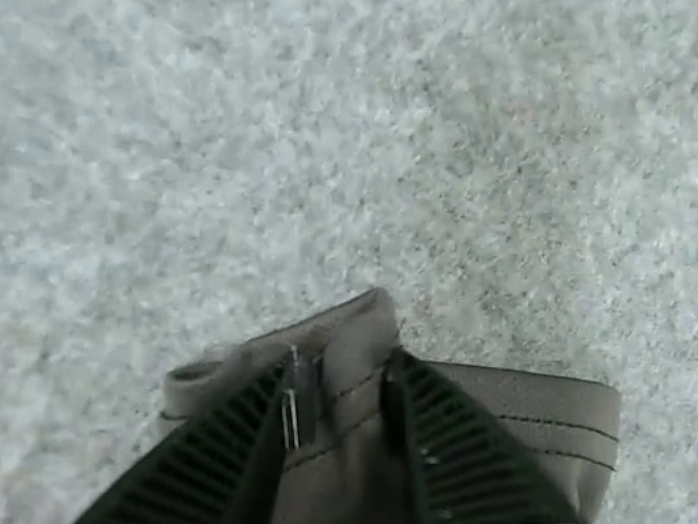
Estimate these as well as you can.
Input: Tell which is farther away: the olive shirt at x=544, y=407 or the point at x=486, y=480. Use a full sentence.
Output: Of the olive shirt at x=544, y=407 and the point at x=486, y=480, the more distant from the viewpoint is the olive shirt at x=544, y=407.
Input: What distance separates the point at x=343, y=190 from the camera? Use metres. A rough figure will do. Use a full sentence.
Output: Looking through the camera, the point at x=343, y=190 is about 0.12 m away.
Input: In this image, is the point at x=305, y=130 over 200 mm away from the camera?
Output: no
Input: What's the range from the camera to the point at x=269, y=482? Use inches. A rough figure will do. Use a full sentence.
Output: Relative to the camera, the point at x=269, y=482 sits at a depth of 4 in.
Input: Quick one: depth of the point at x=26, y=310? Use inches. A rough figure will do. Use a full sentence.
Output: The point at x=26, y=310 has a depth from the camera of 4 in.
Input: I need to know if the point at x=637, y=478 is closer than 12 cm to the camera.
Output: no
